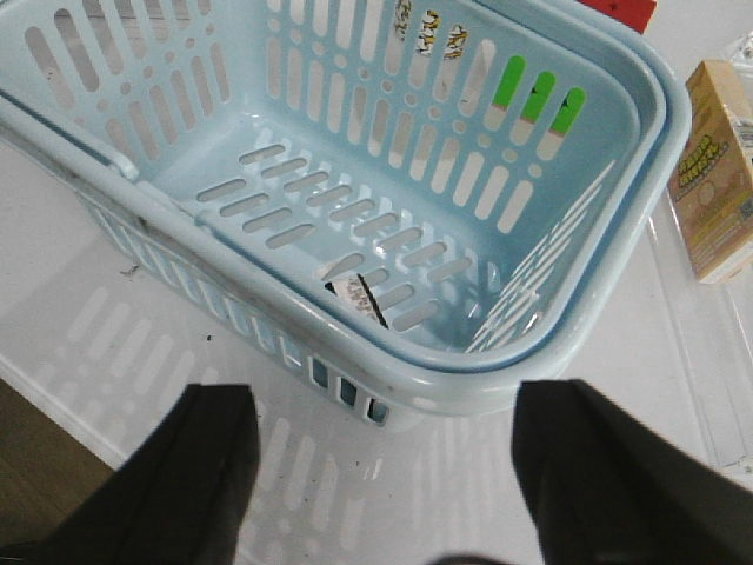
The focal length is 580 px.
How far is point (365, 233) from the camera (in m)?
0.434
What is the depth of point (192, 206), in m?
0.428
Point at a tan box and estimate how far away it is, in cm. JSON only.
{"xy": [712, 179], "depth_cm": 43.4}
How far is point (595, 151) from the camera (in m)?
0.323
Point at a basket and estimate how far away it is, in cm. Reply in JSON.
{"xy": [468, 155], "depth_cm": 39.1}
